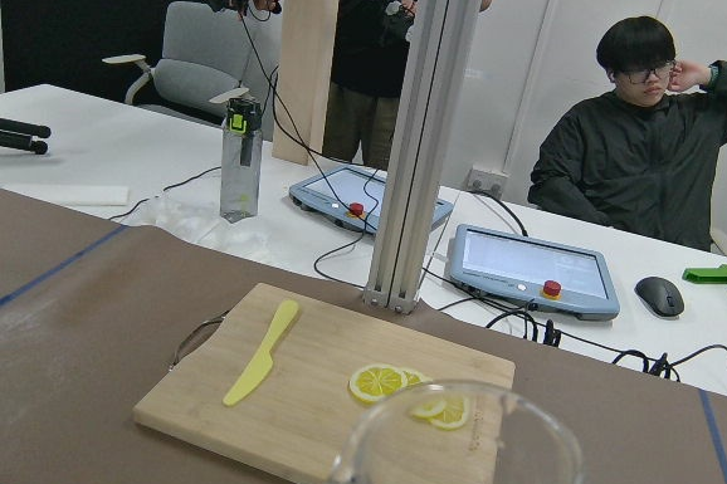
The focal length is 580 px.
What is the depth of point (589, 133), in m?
1.750
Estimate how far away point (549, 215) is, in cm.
138.3
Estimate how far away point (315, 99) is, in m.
1.365
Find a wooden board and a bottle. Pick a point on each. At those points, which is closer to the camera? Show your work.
Wooden board: at (286, 430), depth: about 53.2 cm
Bottle: at (242, 126), depth: about 99.5 cm
Compare the depths: 53.2 < 99.5
Closer to the camera: wooden board
